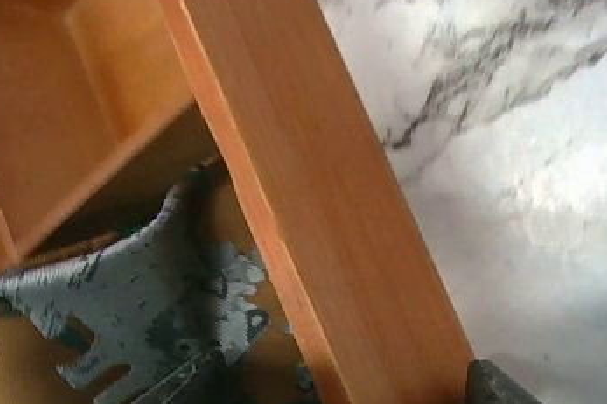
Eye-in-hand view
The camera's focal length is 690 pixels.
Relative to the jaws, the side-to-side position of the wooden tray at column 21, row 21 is 9.3 cm left.
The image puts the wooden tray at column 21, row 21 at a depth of 19.0 cm.
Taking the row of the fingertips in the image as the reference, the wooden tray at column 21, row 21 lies above it.
